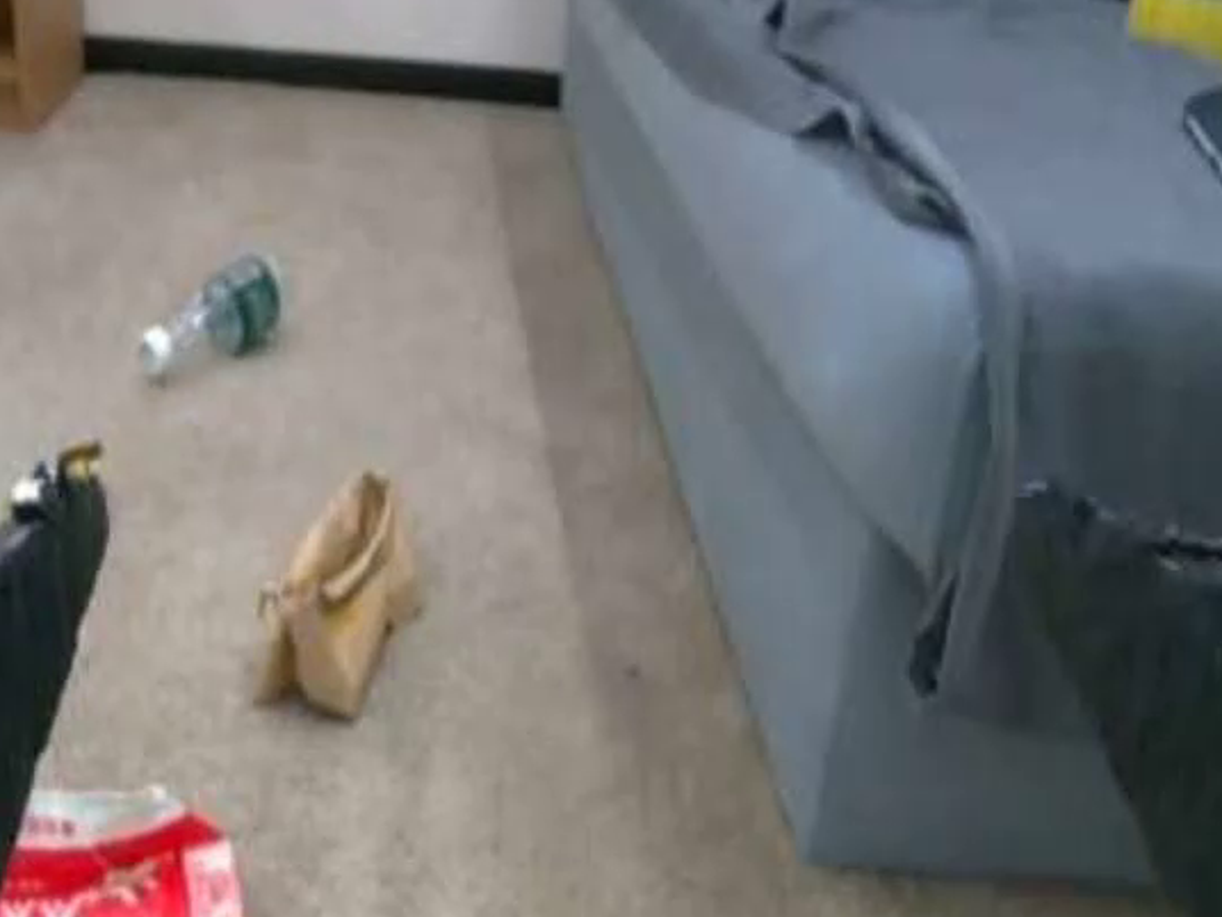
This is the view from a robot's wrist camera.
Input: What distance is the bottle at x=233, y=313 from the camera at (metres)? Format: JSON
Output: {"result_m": 1.105}
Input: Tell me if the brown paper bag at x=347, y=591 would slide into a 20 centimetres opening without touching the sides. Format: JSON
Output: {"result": true}
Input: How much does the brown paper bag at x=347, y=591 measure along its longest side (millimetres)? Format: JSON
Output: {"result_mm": 148}
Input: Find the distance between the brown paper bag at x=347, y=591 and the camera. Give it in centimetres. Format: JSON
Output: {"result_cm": 76.6}
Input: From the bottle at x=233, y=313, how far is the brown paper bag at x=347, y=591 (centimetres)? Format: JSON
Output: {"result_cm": 41.8}
